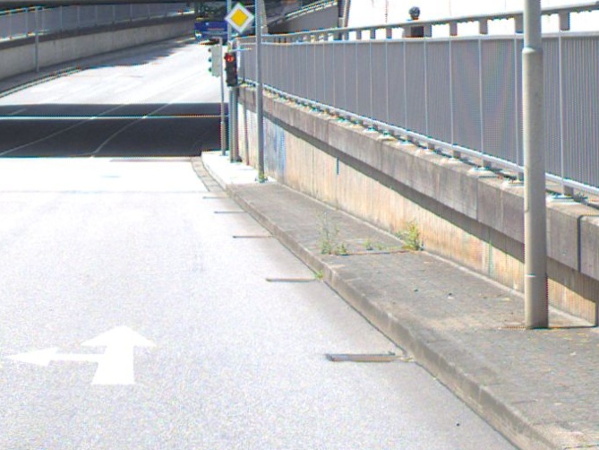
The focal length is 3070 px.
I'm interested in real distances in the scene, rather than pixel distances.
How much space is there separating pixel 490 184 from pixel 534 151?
6.70 ft

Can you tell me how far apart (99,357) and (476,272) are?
23.7 feet

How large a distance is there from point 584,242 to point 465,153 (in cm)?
929

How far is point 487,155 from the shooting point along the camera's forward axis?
27738mm

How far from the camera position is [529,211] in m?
22.7

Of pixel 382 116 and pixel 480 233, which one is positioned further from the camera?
pixel 382 116

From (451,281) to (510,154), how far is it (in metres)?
1.69

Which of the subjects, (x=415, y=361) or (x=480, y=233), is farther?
(x=480, y=233)

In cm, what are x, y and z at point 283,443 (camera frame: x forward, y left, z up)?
(1392, 7, -98)

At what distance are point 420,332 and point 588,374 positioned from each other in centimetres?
425

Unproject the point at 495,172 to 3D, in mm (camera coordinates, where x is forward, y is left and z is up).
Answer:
(25215, -1612, 431)

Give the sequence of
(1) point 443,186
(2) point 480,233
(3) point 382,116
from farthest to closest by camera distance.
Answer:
(3) point 382,116, (1) point 443,186, (2) point 480,233

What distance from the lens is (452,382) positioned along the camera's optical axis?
17428 millimetres

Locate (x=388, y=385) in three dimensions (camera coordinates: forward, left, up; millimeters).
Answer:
(16981, -491, -879)

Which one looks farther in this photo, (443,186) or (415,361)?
(443,186)

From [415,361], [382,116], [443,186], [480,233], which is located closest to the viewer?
[415,361]

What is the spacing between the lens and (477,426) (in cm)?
1486

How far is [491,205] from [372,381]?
7768mm

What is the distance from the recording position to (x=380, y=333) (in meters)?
20.8

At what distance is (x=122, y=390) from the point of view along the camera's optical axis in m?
16.7

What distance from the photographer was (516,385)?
1550cm

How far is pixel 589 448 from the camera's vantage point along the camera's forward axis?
41.6 ft

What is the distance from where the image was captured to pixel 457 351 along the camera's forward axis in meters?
18.4
